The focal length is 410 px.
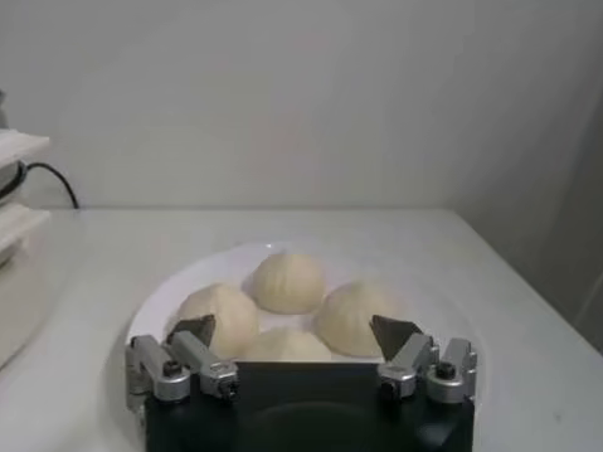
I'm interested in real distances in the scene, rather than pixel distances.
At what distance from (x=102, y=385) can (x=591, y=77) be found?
0.75 metres

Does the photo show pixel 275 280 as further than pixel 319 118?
No

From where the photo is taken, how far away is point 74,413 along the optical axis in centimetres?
32.0

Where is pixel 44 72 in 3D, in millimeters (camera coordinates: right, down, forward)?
(-372, -222, 569)

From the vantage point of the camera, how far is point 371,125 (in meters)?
0.64

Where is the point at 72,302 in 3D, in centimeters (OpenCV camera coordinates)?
(-26.1, 8.7, 45.1)

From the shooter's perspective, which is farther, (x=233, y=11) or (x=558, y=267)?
(x=558, y=267)

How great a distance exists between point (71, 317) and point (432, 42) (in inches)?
23.01

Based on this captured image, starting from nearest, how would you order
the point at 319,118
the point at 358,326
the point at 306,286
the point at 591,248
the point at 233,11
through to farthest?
the point at 358,326, the point at 306,286, the point at 233,11, the point at 319,118, the point at 591,248

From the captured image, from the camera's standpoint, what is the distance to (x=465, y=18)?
58.3 cm

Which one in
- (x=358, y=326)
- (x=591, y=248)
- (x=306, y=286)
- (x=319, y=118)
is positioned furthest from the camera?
(x=591, y=248)

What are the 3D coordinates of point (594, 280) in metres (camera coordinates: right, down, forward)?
(0.539, 0.100, 0.790)

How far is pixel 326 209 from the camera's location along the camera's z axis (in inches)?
27.51

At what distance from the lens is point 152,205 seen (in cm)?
66.4

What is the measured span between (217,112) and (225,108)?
0.01 meters

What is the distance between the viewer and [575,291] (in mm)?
800

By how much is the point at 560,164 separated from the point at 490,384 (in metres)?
0.46

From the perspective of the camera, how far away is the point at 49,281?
481mm

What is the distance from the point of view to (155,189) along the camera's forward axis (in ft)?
2.14

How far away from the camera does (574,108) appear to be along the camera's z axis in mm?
650

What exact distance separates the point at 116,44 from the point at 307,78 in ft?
0.90

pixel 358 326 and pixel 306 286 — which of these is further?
pixel 306 286

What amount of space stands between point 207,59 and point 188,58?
0.03 metres
